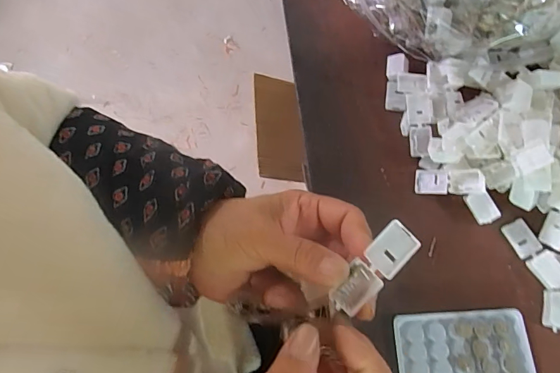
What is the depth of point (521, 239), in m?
0.318
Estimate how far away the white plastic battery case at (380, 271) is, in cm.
22.1
